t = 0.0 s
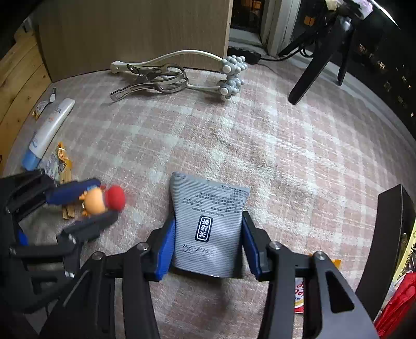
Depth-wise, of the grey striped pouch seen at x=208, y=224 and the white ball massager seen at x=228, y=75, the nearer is the grey striped pouch.
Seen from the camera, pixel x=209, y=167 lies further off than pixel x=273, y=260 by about 7 centimetres.
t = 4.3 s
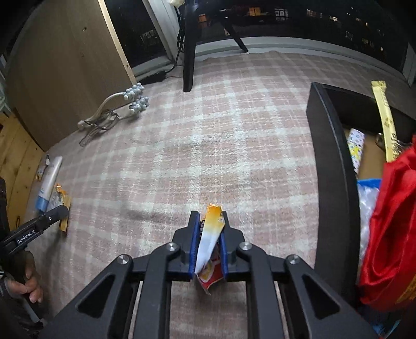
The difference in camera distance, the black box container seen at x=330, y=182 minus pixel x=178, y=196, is -5 centimetres.
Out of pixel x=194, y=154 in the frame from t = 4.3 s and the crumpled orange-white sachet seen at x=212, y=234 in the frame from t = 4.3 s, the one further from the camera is pixel x=194, y=154 in the frame from t = 4.3 s.
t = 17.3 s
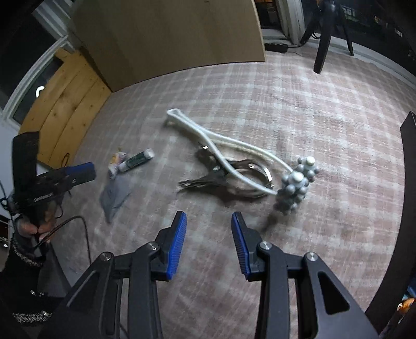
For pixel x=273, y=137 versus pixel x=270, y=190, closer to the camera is pixel x=270, y=190.
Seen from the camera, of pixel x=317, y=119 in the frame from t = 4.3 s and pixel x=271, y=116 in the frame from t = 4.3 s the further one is pixel x=271, y=116 in the frame from t = 4.3 s.
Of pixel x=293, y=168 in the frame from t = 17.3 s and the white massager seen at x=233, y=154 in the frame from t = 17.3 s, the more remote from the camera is the white massager seen at x=233, y=154 in the frame from t = 17.3 s.
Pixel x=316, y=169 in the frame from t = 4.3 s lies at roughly 13 centimetres from the camera.
